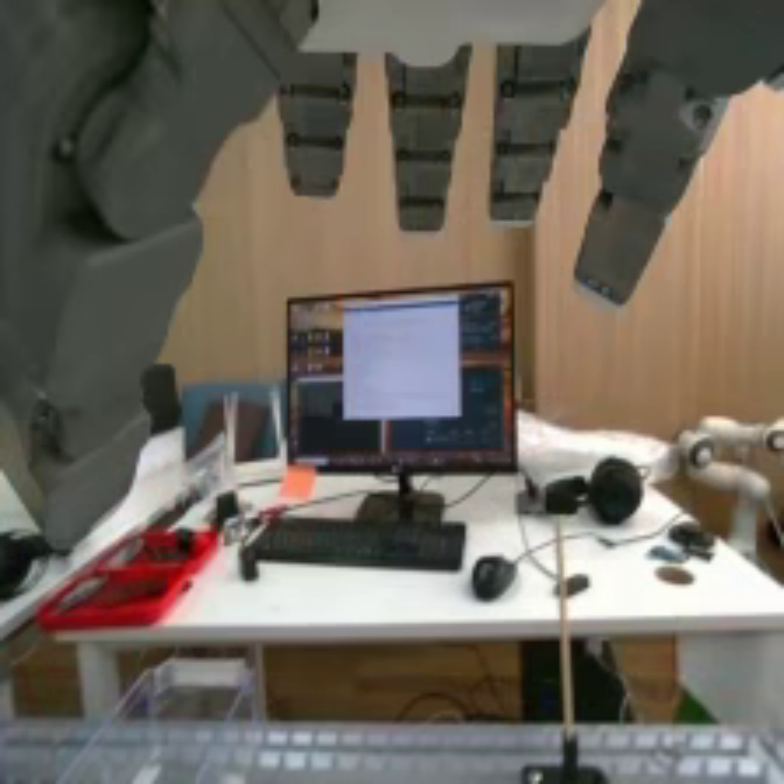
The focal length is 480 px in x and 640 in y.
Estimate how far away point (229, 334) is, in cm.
276.9
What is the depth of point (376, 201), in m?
2.688
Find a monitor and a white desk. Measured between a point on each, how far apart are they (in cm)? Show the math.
Monitor: at (397, 376), depth ≈ 110.0 cm
White desk: at (351, 603), depth ≈ 79.3 cm
Offset in the image plane ≈ 30.0 cm
Depth offset = 110.0 − 79.3 = 30.7 cm
Total distance = √(offset in the image plane² + depth offset²) = √(30.0² + 30.7²) = 42.9 cm
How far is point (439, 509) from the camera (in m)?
1.096
